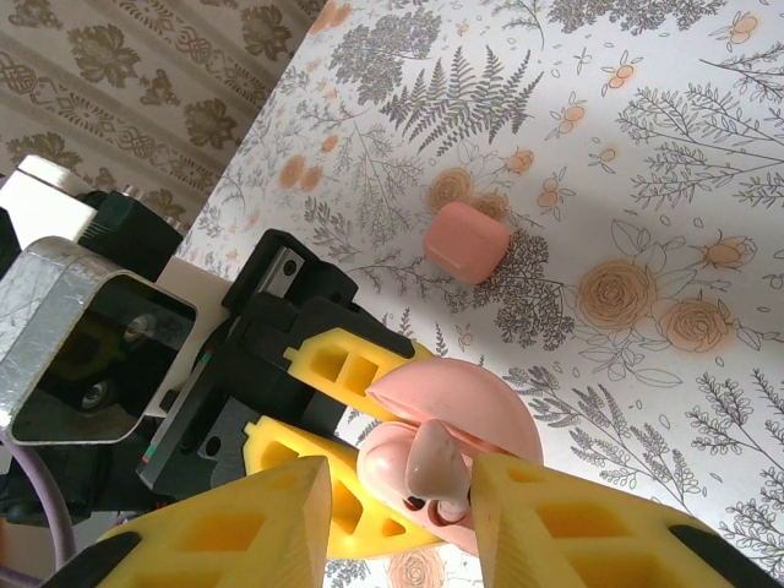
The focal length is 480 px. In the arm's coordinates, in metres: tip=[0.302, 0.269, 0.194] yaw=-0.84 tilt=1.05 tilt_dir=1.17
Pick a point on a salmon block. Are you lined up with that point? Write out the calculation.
Salmon block: pixel (464, 241)
Going straight down, the gripper lands at: (437, 480)
Error right in the picture ≈ -0.061 m, after correcting for the viewing angle (in raw pixels, the point is right of the landing spot)
Error up in the picture ≈ 0.158 m
Picture right, in the arm's axes = (cos(yaw), sin(yaw)) = (cos(-0.84), sin(-0.84)) = (0.667, -0.745)
Picture up, in the arm's axes = (-sin(yaw), cos(yaw)) = (0.745, 0.667)
Move = error right * picture right + error up * picture up = -0.061 * (0.667, -0.745) + 0.158 * (0.745, 0.667) = (0.077, 0.151) m
Goal = tip + move = (0.302, 0.269) + (0.077, 0.151) = (0.379, 0.420) m
Length of the move = sqrt(0.077^2 + 0.151^2) = 0.169 m
Lined up (within 0.02 m)? 0.169 >= 0.02, so no
